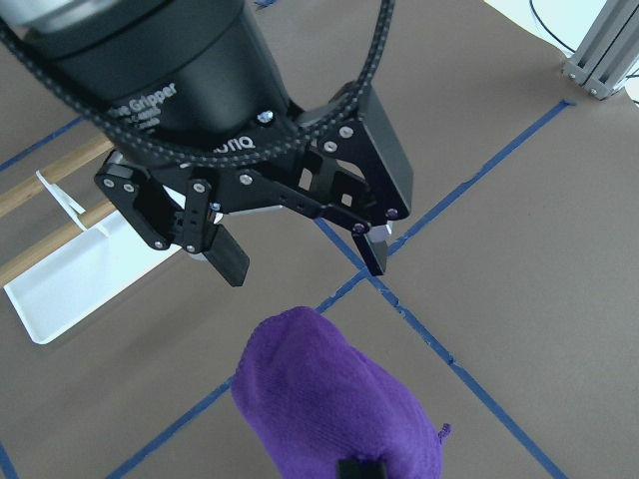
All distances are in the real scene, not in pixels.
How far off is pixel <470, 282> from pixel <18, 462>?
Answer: 49.0 cm.
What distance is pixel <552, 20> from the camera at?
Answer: 78.0 cm.
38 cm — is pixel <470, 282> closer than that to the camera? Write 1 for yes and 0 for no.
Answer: 0
